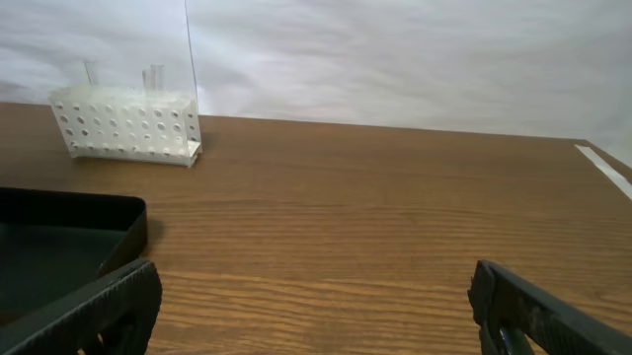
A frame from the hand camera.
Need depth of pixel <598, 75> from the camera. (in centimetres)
~58.6 cm
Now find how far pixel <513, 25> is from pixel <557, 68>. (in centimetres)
~12.6 cm
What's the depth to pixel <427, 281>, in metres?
~0.321 m
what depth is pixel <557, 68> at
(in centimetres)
~57.9 cm
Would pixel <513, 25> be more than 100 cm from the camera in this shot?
no
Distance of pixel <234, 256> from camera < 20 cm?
no
